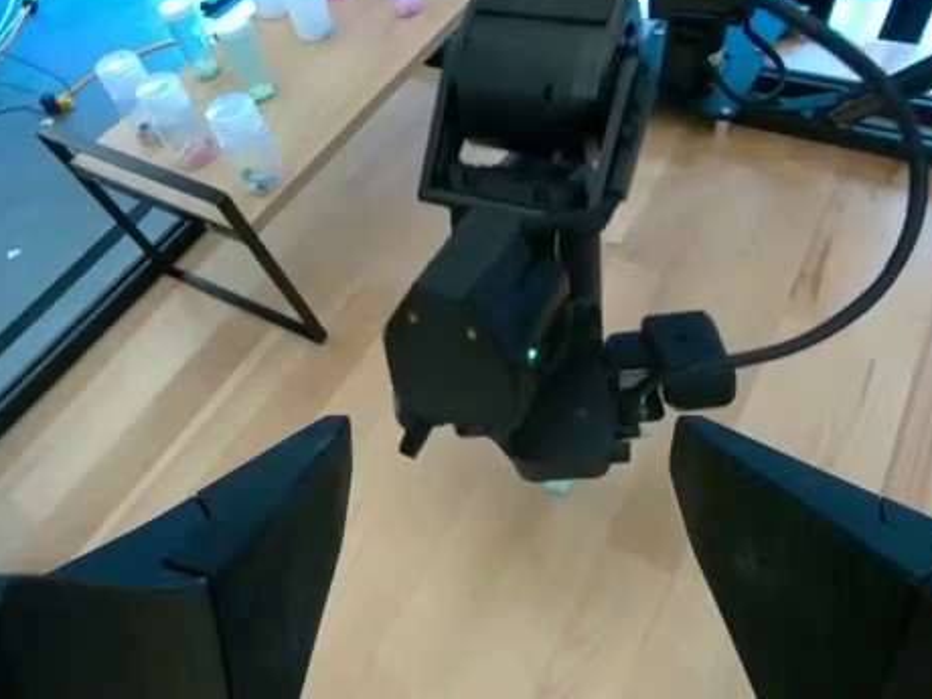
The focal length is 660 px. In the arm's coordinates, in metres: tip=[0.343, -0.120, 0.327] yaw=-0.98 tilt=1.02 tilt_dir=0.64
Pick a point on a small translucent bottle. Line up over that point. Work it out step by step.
Small translucent bottle: pixel (238, 124)
Spot straight below the gripper: below the picture
Gap right in the picture ≈ -0.156 m
Gap up in the picture ≈ 0.311 m
Picture right, in the arm's axes = (cos(yaw), sin(yaw)) = (cos(-0.98), sin(-0.98)) = (0.557, -0.830)
Picture up, in the arm's axes = (-sin(yaw), cos(yaw)) = (0.830, 0.557)
Move = gap right × picture right + gap up × picture up = -0.156 × (0.557, -0.830) + 0.311 × (0.830, 0.557) = (0.171, 0.303) m
Goal = tip + move = (0.343, -0.120) + (0.171, 0.303) = (0.514, 0.183) m
Length of the move = √(0.171² + 0.303²) = 0.348 m
Lined up to begin with (within 0.02 m)? 0.348 ≥ 0.02, so no
